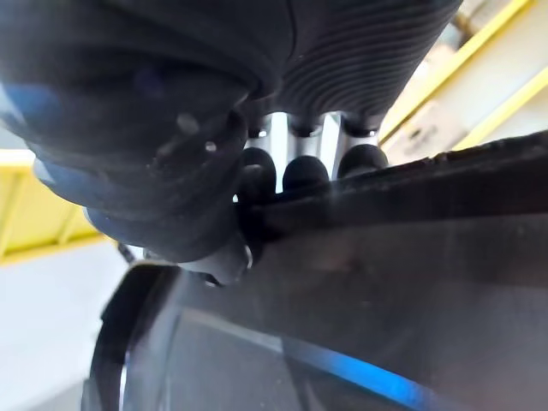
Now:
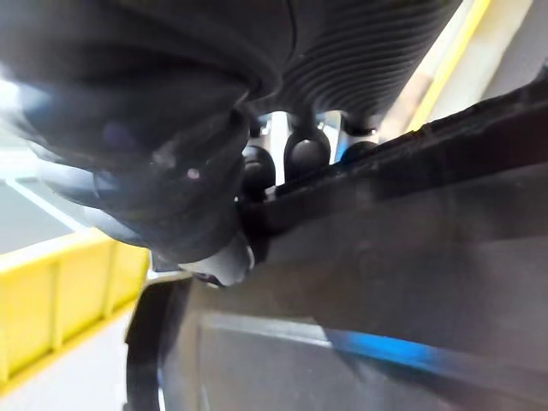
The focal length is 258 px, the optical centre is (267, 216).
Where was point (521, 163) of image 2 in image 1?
moved
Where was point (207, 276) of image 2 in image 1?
on the gripper
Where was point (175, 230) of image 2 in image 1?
on the gripper
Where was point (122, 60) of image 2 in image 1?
on the gripper
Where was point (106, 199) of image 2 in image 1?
on the gripper
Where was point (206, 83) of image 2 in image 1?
on the gripper
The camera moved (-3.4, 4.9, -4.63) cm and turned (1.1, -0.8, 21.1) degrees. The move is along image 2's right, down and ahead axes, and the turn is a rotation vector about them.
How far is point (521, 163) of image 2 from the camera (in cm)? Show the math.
In image 1: it moved, so can't triangulate
Estimated depth ≈ 6.9 cm
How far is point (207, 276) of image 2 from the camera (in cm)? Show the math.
In image 1: it moves with the camera, so can't triangulate
Estimated depth ≈ 9.8 cm
